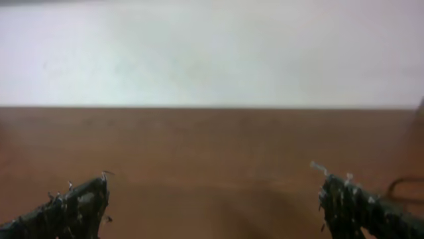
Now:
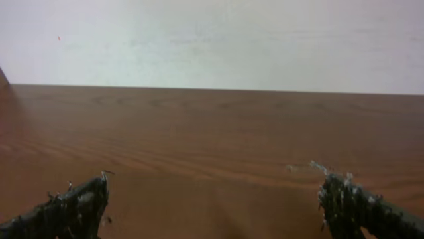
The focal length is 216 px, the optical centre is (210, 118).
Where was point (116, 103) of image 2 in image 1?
[105, 128]
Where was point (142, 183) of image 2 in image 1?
[143, 198]
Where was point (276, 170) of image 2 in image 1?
[237, 180]
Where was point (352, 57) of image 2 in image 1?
[292, 85]
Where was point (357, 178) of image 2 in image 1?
[288, 181]
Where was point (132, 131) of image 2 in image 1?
[126, 155]
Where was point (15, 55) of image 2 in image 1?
out of view
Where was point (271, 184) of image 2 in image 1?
[234, 190]
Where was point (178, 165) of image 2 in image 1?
[168, 182]
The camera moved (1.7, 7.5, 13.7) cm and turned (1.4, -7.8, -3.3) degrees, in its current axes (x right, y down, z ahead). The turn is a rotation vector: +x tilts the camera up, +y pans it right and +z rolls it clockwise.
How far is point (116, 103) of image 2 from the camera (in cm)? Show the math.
Match in image 1: (105, 128)
Lens distortion: small
Without the rotation = (105, 128) rotated by (-1.4, 7.8, 3.3) degrees = (139, 128)
Disparity in y = 128 - 103 = 25 px
Pixels from centre = 128 - 118 = 10 px
Depth = (focal length * move down - pixels from centre * move ahead) / disparity = (216 * 7.5 - 10 * 13.7) / 25 = (1620 - 137) / 25 = 1483 / 25 = 59.3 cm
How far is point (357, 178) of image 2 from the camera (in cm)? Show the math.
Match in image 1: (288, 181)
Lens distortion: small
Without the rotation = (288, 181) rotated by (-1.4, 7.8, 3.3) degrees = (320, 196)
Disparity in x = 320 - 357 = -37 px
Pixels from centre = 320 - 210 = 110 px
Depth = (focal length * move right - pixels from centre * move ahead) / disparity = (216 * 1.7 - 110 * 13.7) / (-37) = (367.2 - 1507) / (-37) = -1139.8 / (-37) = 30.8 cm
